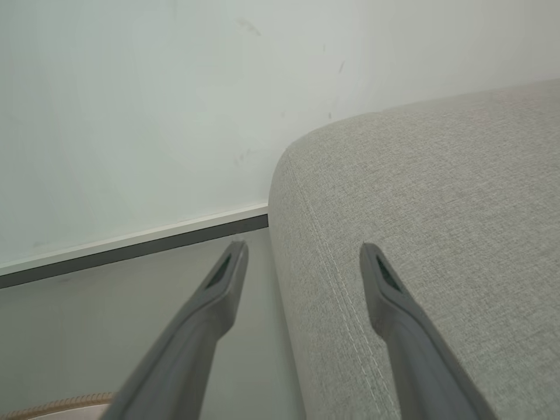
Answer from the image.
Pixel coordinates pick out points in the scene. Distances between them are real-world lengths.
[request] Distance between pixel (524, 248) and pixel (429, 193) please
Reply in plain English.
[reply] 7.2 centimeters or so.
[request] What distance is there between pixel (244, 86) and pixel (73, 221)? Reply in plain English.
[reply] roughly 46.3 centimeters
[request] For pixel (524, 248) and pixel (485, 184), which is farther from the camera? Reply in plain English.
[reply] I think pixel (485, 184).
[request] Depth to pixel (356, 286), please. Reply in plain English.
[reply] The camera is 17.6 centimeters from pixel (356, 286).
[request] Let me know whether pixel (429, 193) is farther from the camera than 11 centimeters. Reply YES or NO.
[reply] YES.
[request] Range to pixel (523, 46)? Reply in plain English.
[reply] That's 55.2 centimeters.
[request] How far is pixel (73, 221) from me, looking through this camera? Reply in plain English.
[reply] Approximately 63.8 centimeters.
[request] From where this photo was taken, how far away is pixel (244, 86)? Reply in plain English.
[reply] Pixel (244, 86) sits about 53.9 centimeters away.
